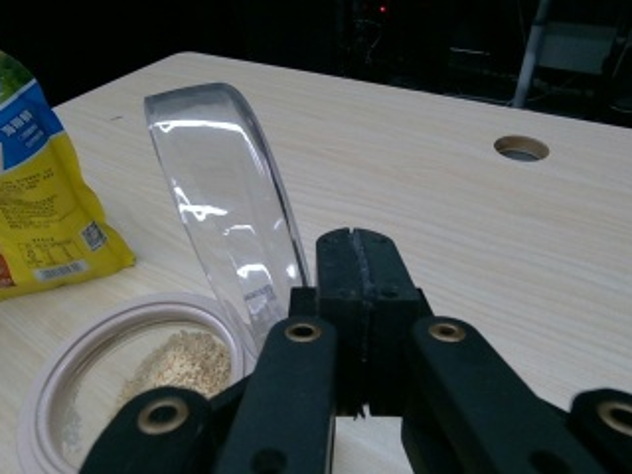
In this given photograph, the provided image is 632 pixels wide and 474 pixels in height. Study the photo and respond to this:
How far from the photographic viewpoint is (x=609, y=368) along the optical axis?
9.32 inches

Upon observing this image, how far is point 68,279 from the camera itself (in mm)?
301

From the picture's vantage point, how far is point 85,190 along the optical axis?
10.75 inches

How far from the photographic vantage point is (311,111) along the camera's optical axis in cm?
50.0

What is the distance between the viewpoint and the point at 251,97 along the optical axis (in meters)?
0.539

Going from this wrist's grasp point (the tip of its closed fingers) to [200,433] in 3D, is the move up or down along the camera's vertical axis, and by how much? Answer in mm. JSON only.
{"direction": "down", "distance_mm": 17}

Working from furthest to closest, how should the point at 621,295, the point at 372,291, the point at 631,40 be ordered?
the point at 631,40, the point at 621,295, the point at 372,291

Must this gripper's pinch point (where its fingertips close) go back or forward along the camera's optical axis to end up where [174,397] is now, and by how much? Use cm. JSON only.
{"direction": "back", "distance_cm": 5.2}

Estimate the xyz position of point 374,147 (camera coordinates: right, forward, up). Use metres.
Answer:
(0.058, 0.430, 0.090)

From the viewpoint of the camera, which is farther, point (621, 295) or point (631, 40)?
point (631, 40)

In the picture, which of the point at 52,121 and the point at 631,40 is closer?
the point at 52,121

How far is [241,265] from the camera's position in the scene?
5.26 inches

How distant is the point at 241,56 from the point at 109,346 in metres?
1.657

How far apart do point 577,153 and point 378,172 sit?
0.189 meters

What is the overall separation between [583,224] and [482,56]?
6.145 ft

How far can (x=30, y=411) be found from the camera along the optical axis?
0.448 feet

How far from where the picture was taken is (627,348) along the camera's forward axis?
24.6 cm

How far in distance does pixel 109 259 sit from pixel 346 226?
17.8 cm

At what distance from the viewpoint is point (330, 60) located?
64.72 inches

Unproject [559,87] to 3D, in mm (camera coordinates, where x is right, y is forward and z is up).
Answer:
(901, 1582, 552)

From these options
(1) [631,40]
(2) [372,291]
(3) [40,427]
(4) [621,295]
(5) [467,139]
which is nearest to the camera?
(2) [372,291]

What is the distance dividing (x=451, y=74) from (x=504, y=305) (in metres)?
2.002

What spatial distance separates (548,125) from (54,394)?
47.6 centimetres

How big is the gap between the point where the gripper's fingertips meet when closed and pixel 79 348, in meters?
0.109

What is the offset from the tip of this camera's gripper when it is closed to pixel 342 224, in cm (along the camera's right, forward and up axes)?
(1.3, 23.1, 1.9)

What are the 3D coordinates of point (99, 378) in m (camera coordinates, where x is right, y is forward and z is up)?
(-0.084, 0.164, -0.055)

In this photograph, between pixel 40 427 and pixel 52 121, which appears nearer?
pixel 40 427
